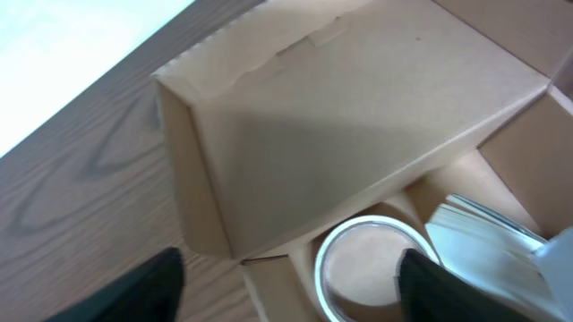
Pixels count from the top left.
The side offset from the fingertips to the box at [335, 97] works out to 3.1 cm to the right.
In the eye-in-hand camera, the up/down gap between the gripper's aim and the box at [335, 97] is 2.7 cm up.
